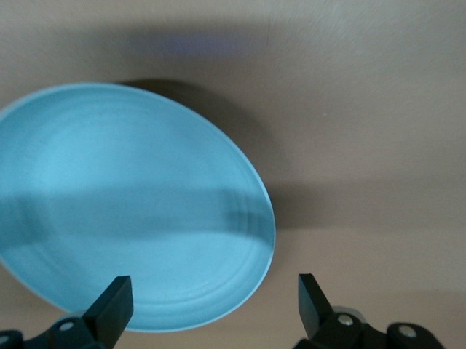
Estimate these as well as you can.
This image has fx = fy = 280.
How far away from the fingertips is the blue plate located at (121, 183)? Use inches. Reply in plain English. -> It measures 3.6 inches.
